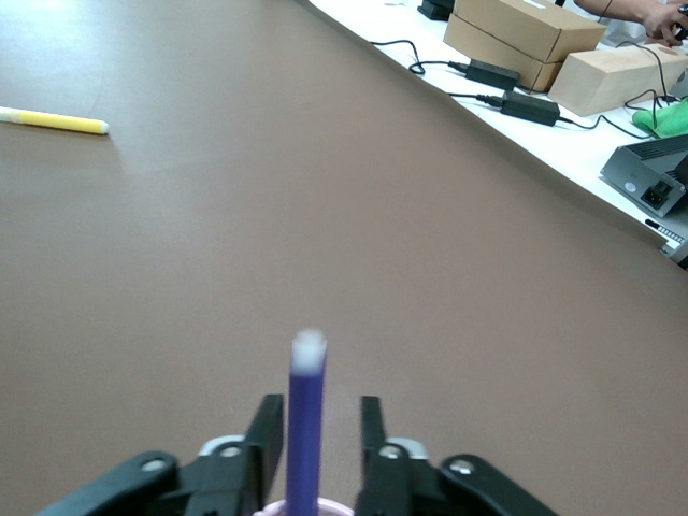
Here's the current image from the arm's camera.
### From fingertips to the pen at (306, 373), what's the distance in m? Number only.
0.046

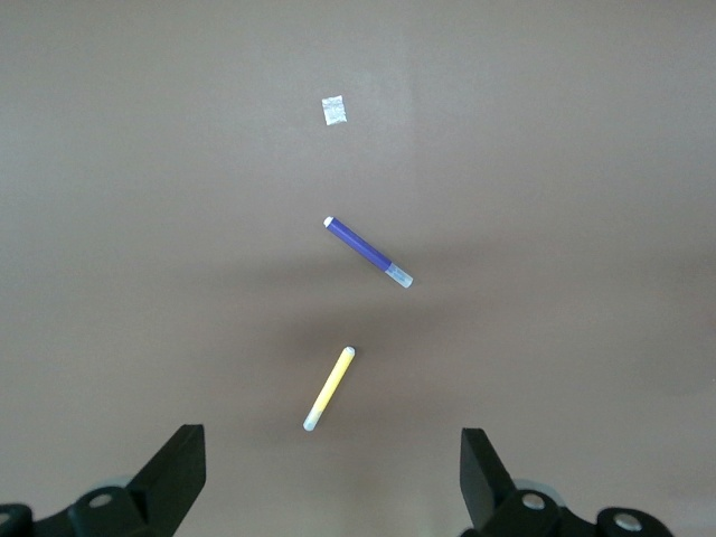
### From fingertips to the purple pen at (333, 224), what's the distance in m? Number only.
0.388

